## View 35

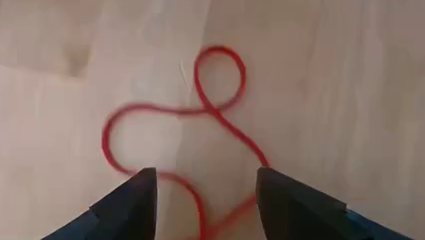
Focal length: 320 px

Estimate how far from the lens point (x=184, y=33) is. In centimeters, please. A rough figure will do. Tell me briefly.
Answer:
14 cm, roughly.
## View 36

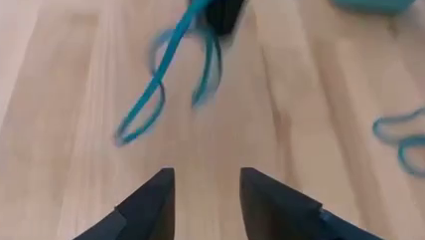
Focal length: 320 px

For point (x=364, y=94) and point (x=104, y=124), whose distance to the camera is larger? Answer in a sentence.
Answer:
The more distant is point (x=364, y=94).
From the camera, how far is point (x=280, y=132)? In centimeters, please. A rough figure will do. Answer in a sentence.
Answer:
Point (x=280, y=132) sits about 24 cm away.
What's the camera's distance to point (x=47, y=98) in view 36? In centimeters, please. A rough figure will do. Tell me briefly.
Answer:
About 21 cm from the camera.
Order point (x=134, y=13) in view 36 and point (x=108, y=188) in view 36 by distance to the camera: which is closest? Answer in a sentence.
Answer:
Point (x=108, y=188) in view 36 is closer.
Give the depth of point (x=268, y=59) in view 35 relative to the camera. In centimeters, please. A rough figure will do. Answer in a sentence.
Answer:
It's 14 cm away.
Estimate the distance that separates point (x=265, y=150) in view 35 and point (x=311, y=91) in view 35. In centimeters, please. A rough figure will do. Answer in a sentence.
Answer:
The distance is about 3 cm.
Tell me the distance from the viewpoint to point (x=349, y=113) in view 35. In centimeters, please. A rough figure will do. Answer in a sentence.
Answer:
Point (x=349, y=113) in view 35 sits about 14 cm away.
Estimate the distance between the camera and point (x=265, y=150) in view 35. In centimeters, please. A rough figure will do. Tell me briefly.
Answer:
Depth: 13 cm.
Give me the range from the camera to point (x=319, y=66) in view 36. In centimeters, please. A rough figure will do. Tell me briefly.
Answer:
Roughly 29 cm.
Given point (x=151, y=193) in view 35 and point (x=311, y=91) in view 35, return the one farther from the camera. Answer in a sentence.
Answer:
Point (x=311, y=91) in view 35 sits farther back.
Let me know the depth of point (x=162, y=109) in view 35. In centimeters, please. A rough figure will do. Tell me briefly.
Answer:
Approximately 13 cm.
